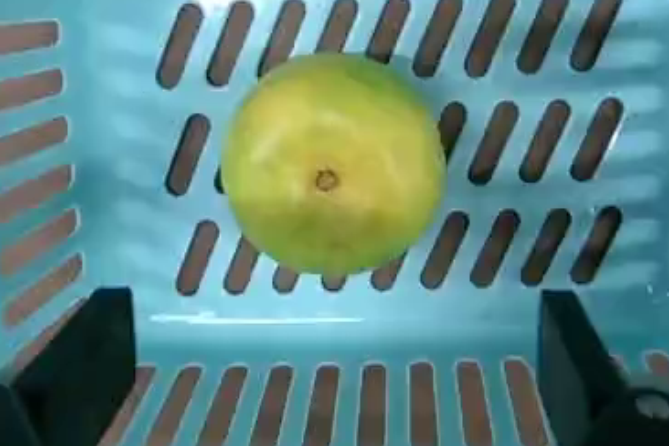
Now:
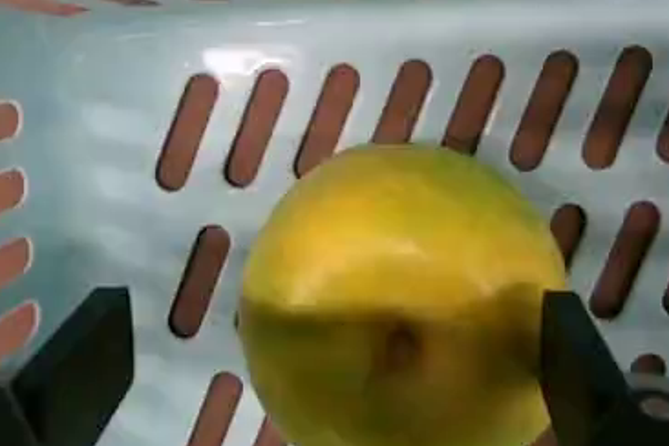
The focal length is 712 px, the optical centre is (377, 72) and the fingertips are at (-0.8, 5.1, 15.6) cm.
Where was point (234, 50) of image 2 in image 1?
out of view
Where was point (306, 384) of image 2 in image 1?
[265, 212]
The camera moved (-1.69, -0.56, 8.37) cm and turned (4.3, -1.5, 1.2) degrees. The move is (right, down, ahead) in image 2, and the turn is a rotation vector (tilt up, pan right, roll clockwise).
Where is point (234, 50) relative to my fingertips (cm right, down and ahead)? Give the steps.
In image 1: out of view, so can't triangulate
Estimated depth ≈ 21.7 cm
Right of the camera = (x − centre x) × depth ÷ focal length = (234 − 377) × 21.7 ÷ 712 = -4.4 cm
Down from the camera = (y − centre y) × depth ÷ focal length = (50 − 72) × 21.7 ÷ 712 = -0.7 cm
From the fingertips = (right, down, depth) − fingertips = (-4.4, -0.7, 21.7) − (-0.8, 5.1, 15.6) = (-3.6, -5.8, 6.1) cm
Between the fingers? no
